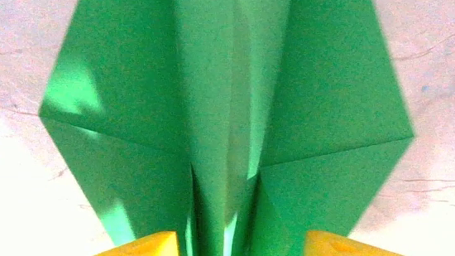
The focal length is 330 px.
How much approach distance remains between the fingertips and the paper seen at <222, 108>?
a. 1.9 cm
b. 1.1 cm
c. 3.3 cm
c.

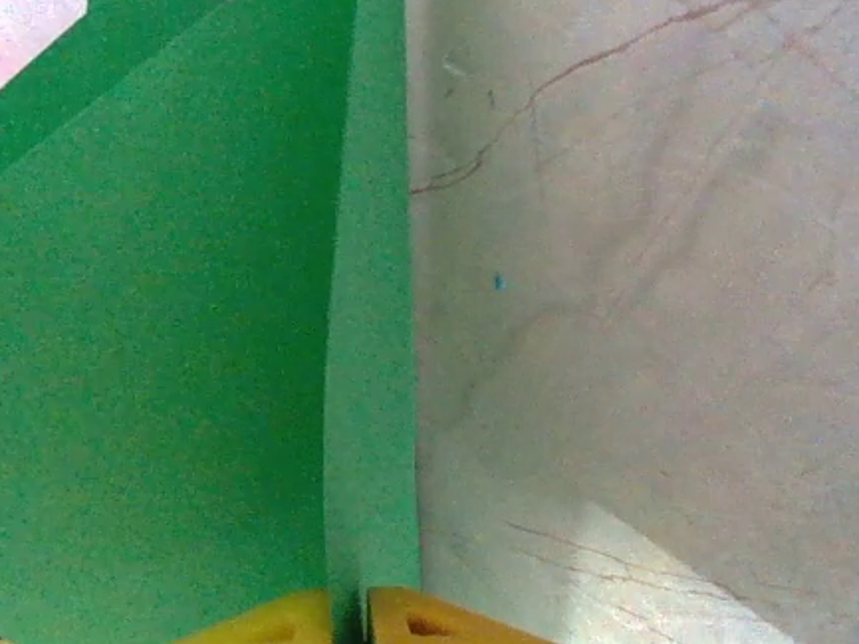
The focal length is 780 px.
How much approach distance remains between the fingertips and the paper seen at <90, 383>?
1.6 cm

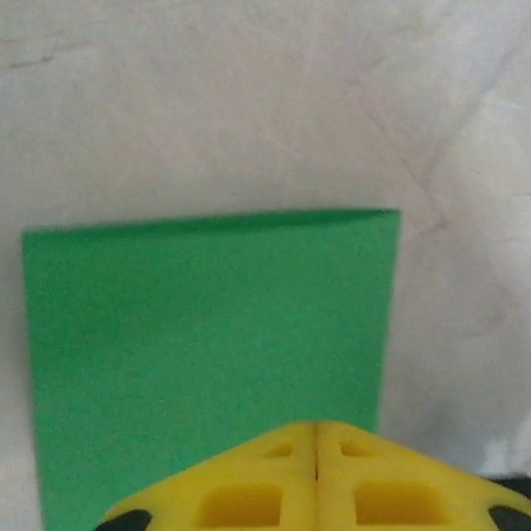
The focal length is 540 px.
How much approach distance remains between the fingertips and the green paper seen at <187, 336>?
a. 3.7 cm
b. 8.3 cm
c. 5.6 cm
a.

